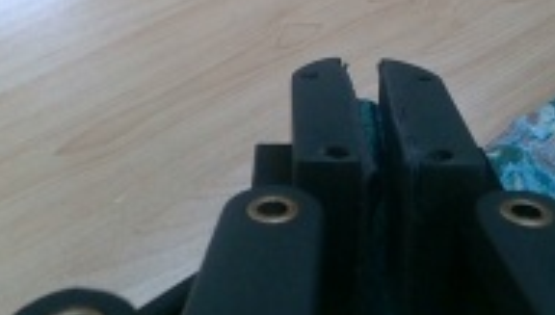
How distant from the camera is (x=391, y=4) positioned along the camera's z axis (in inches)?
14.29

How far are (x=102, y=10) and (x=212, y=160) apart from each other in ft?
0.381

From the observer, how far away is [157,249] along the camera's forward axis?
0.267 metres

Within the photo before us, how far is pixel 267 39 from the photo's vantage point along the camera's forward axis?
0.338 m

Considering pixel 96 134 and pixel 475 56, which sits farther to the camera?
pixel 475 56

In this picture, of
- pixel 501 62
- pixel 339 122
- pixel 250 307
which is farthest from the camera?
pixel 501 62

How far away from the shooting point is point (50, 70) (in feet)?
1.030

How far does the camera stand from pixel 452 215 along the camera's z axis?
0.260 ft

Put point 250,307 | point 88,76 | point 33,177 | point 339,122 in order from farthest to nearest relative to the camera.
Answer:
point 88,76
point 33,177
point 339,122
point 250,307

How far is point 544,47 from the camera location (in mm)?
354

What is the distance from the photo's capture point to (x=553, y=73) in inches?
13.51

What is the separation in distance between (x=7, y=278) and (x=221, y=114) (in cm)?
11.7

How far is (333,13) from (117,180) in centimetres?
15.7

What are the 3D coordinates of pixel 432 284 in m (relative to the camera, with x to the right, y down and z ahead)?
(0.020, 0.016, 0.081)

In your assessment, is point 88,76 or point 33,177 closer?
point 33,177

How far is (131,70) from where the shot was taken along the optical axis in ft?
1.044

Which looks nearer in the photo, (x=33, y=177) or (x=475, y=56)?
(x=33, y=177)

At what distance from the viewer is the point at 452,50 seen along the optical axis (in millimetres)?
346

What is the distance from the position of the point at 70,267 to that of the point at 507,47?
0.257 meters

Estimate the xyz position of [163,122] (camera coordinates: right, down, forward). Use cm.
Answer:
(-5.4, -1.7, 30.2)

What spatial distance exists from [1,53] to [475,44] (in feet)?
0.840

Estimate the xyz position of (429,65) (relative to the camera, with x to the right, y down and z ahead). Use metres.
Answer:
(0.084, -0.051, 0.339)
